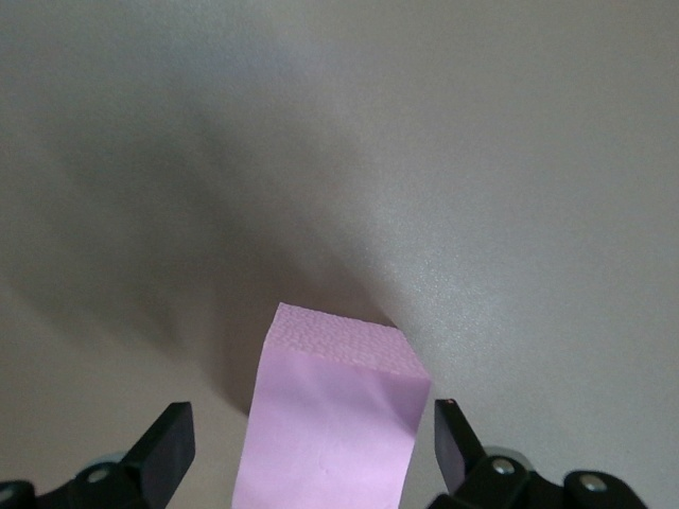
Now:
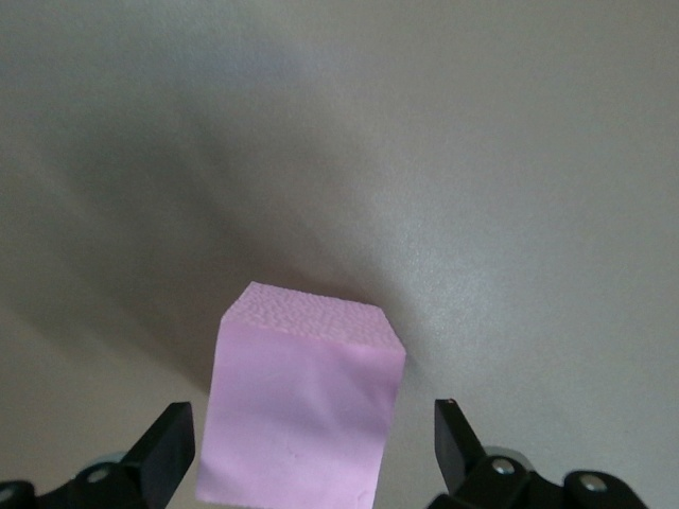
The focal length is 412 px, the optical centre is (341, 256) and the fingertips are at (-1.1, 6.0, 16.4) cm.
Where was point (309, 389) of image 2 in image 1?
[342, 409]
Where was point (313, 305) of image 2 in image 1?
[340, 328]
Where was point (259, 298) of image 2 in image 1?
[291, 321]
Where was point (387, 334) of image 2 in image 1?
[412, 359]
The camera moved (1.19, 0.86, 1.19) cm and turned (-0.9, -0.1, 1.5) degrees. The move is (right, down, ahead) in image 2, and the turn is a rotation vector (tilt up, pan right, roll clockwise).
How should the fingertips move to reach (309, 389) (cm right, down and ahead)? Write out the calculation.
Match in image 1: (342, 409)
Lens distortion: small
Corrected for the turn = (342, 409) rotated by (0.9, 0.1, -1.5) degrees = (347, 402)
Disparity in x = 347 − 309 = 38 px
Pixels from centre = 347 − 341 = 6 px
Depth = (focal length × move right − pixels from centre × move ahead) / disparity = (412 × 1.19 − 6 × 1.19) / 38 = (490.28 − 7.14) / 38 = 483.14 / 38 = 12.7 cm
Right of the camera = (x − centre x) × depth / focal length = (309 − 341) × 12.7 / 412 = -1.0 cm
Down from the camera = (y − centre y) × depth / focal length = (389 − 256) × 12.7 / 412 = 4.1 cm
From the fingertips = (right, down, depth) − fingertips = (-1.0, 4.1, 12.7) − (-1.1, 6.0, 16.4) = (0.1, -1.9, -3.7) cm
Between the fingers? no
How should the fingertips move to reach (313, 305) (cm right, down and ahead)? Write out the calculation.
Match in image 1: (340, 328)
Lens distortion: small
Corrected for the turn = (340, 328) rotated by (0.9, 0.1, -1.5) degrees = (343, 321)
Disparity in x = 343 − 313 = 30 px
Pixels from centre = 343 − 341 = 2 px
Depth = (focal length × move right − pixels from centre × move ahead) / disparity = (412 × 1.19 − 2 × 1.19) / 30 = (490.28 − 2.38) / 30 = 487.9 / 30 = 16.3 cm
Right of the camera = (x − centre x) × depth / focal length = (313 − 341) × 16.3 / 412 = -1.1 cm
Down from the camera = (y − centre y) × depth / focal length = (305 − 256) × 16.3 / 412 = 1.9 cm
From the fingertips = (right, down, depth) − fingertips = (-1.1, 1.9, 16.3) − (-1.1, 6.0, 16.4) = (0.0, -4.1, -0.1) cm
Between the fingers? no
